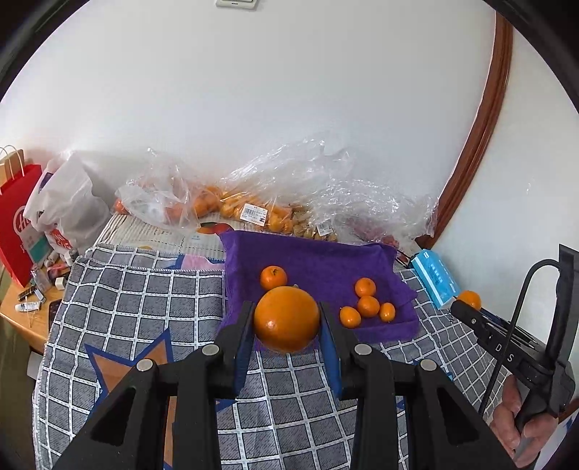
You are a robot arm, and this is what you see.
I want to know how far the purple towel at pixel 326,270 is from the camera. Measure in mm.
The purple towel at pixel 326,270 sits about 433 millimetres away.

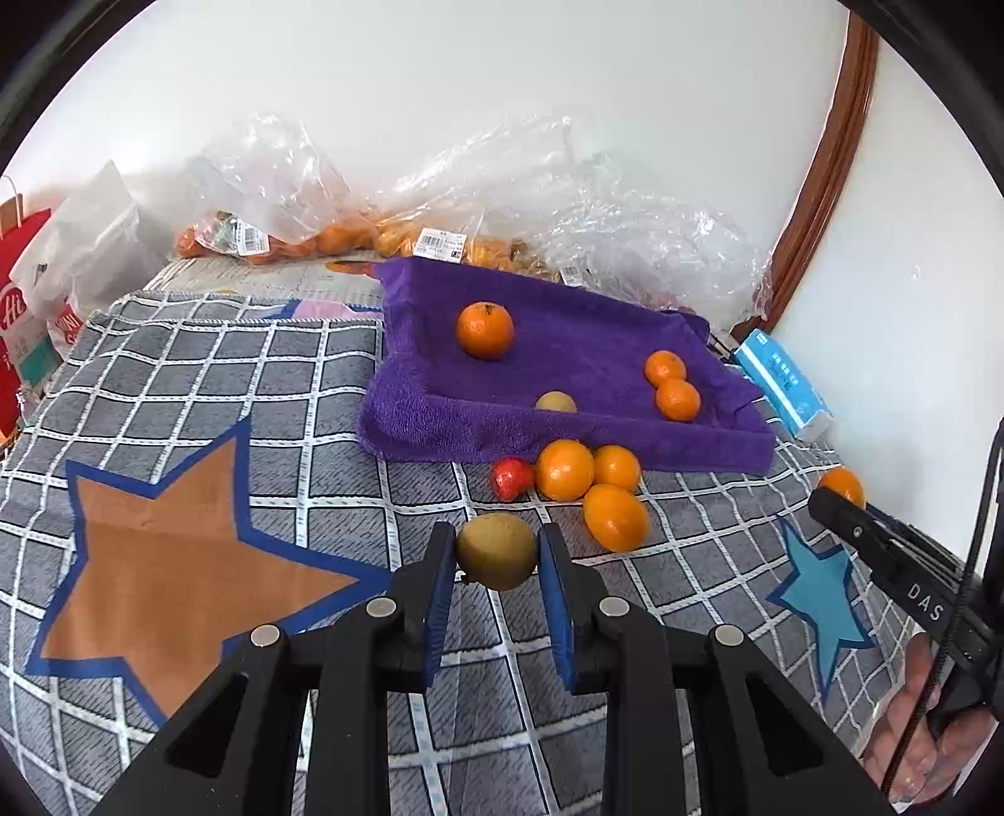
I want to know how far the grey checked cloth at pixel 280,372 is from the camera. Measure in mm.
The grey checked cloth at pixel 280,372 sits about 219 millimetres away.

